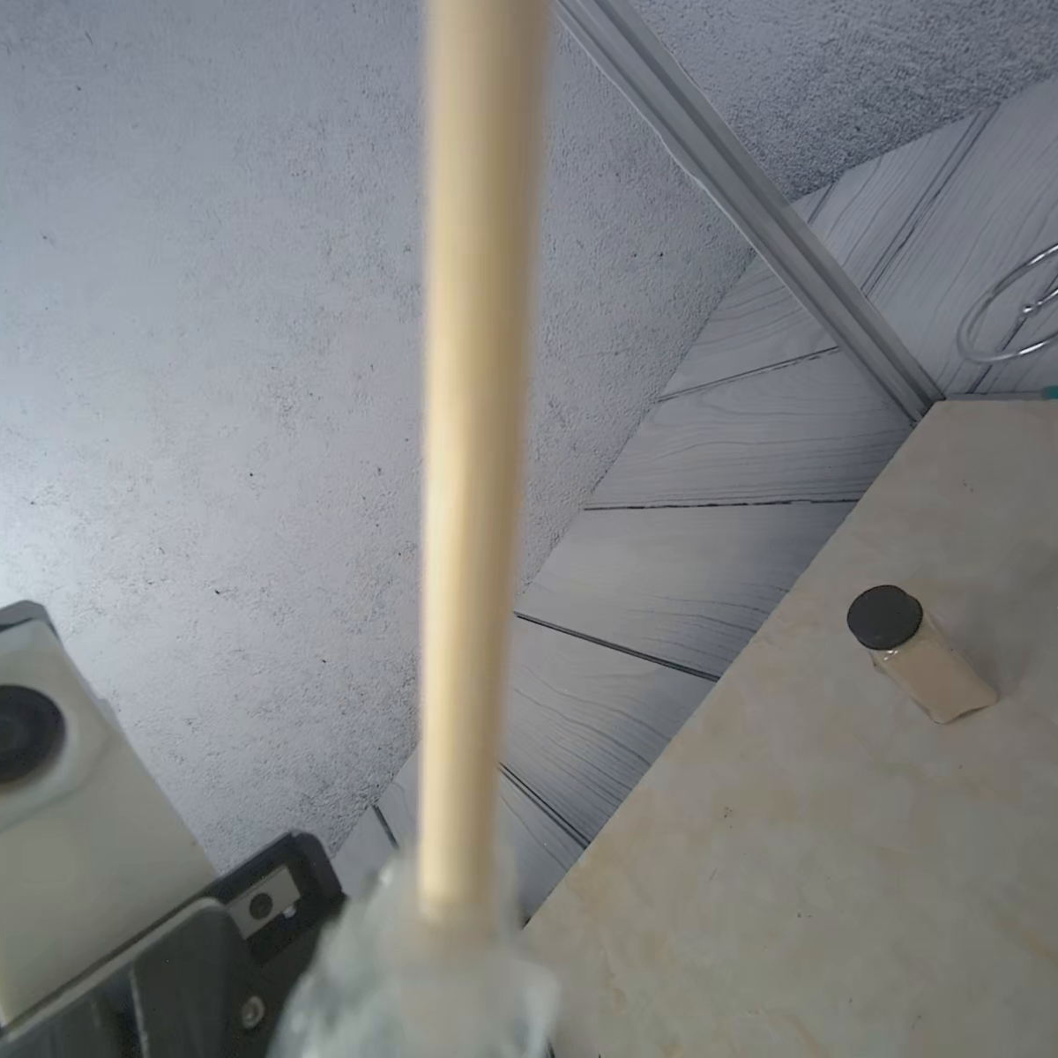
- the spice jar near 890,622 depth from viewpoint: 40 centimetres
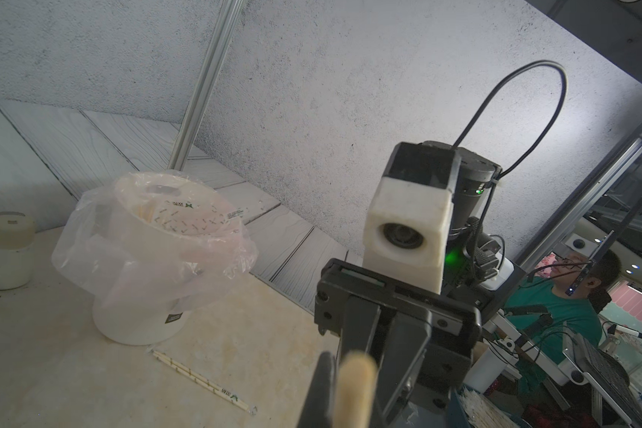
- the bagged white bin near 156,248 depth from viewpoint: 35 centimetres
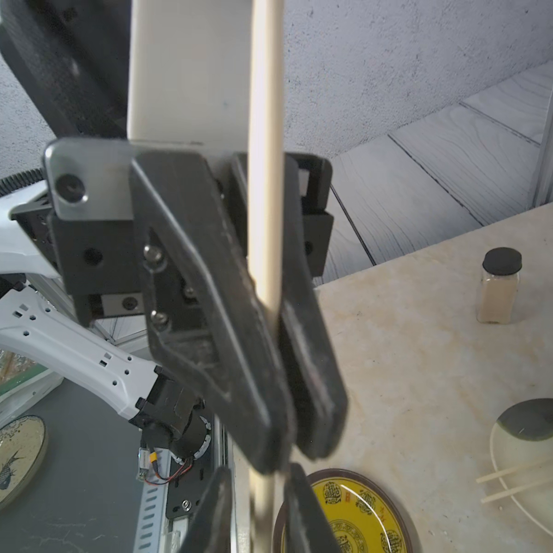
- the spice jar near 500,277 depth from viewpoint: 41 centimetres
